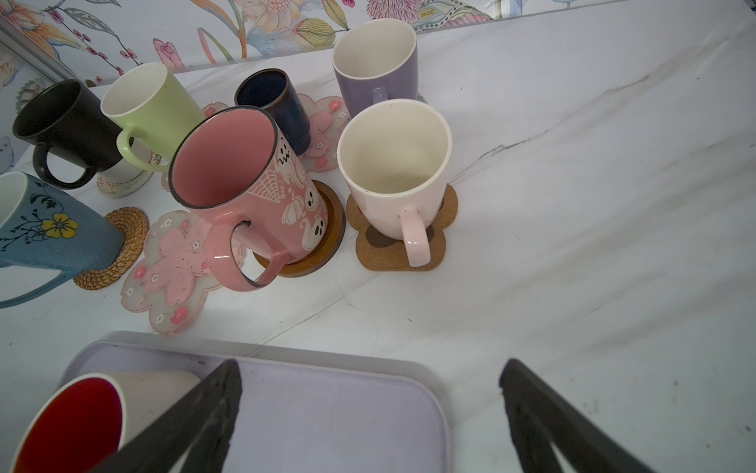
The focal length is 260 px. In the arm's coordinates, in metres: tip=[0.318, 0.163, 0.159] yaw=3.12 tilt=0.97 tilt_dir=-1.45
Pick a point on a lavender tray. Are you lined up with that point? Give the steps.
Lavender tray: pixel (327, 418)
Where the gripper would land, going straight down: (402, 373)
Offset right in the picture ≈ -0.063 m
Offset up in the picture ≈ -0.029 m
Picture right, in the arm's axes = (cos(yaw), sin(yaw)) = (cos(3.12), sin(3.12)) = (-1.000, 0.022)
Picture up, in the arm's axes = (-sin(yaw), cos(yaw)) = (-0.022, -1.000)
Move = offset right * picture right + offset up * picture up = -0.063 * (-1.000, 0.022) + (-0.029) * (-0.022, -1.000) = (0.064, 0.028) m
New position = tip + move = (0.318, 0.163) + (0.064, 0.028) = (0.382, 0.191) m
Distance to move = sqrt(0.064^2 + 0.028^2) = 0.070 m
Lined up (within 0.02 m)? 0.070 >= 0.02, so no
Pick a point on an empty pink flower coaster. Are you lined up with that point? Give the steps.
Empty pink flower coaster: pixel (175, 266)
Where the gripper would land, going straight down: (402, 373)
Offset right in the picture ≈ -0.260 m
Offset up in the picture ≈ 0.107 m
Picture right, in the arm's axes = (cos(yaw), sin(yaw)) = (cos(3.12), sin(3.12)) = (-1.000, 0.022)
Picture up, in the arm's axes = (-sin(yaw), cos(yaw)) = (-0.022, -1.000)
Move = offset right * picture right + offset up * picture up = -0.260 * (-1.000, 0.022) + 0.107 * (-0.022, -1.000) = (0.258, -0.113) m
New position = tip + move = (0.318, 0.163) + (0.258, -0.113) = (0.576, 0.050) m
Distance to move = sqrt(0.258^2 + (-0.113)^2) = 0.282 m
Lined up (within 0.02 m)? 0.282 >= 0.02, so no
